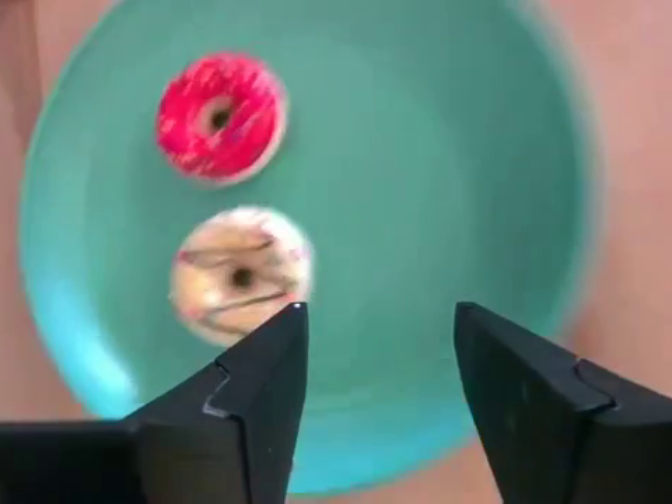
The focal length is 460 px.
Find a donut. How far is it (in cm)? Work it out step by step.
Position in the image: (224, 104)
Endpoints: (175, 166), (270, 71)
Apparent size = √((270 - 175)² + (166 - 71)²) = 134 px
Actual size ≈ 4.8 cm
Distance = focal length × actual size / apparent size = 460 × 4.8 / 134 = 16.5 cm
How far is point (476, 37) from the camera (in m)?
0.158
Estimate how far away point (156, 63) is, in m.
0.178
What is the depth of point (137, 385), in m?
0.158
